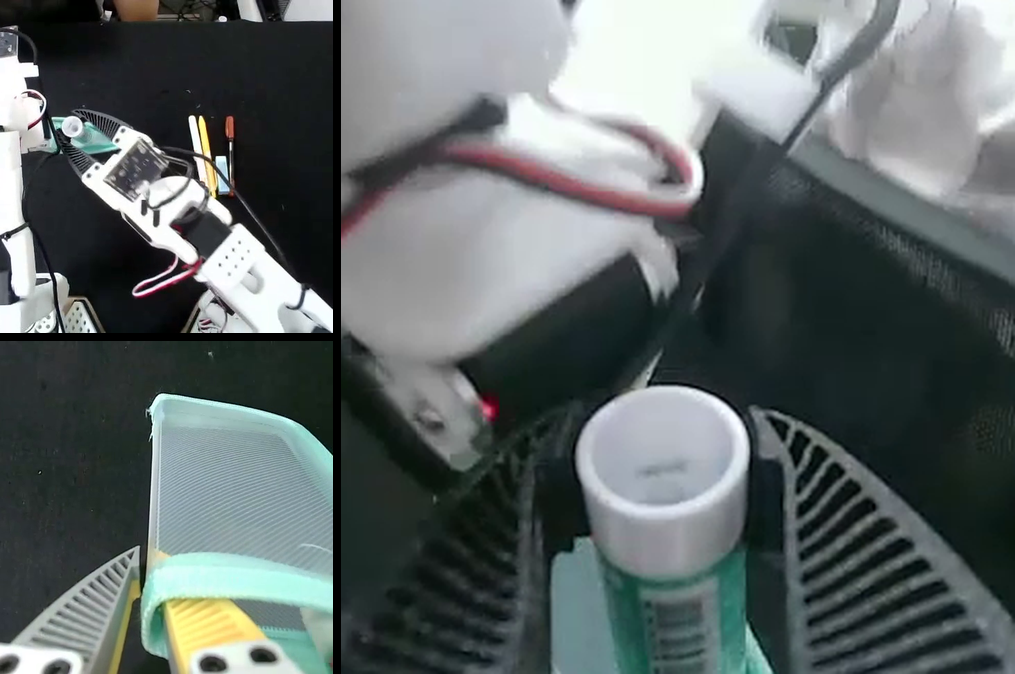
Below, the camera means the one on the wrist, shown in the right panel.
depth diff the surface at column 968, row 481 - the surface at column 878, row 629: 39cm.
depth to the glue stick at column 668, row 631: 14cm.
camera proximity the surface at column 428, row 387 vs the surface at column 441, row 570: The surface at column 441, row 570.
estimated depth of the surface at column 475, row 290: 18cm.
